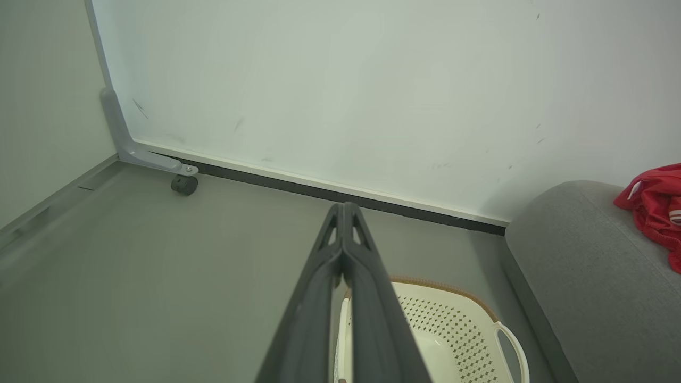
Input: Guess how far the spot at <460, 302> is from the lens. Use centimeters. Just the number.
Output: 50.4
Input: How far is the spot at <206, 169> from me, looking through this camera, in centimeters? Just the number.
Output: 73.1
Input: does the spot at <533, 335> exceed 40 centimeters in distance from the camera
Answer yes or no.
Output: Yes.
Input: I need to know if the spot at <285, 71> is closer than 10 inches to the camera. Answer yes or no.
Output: No.
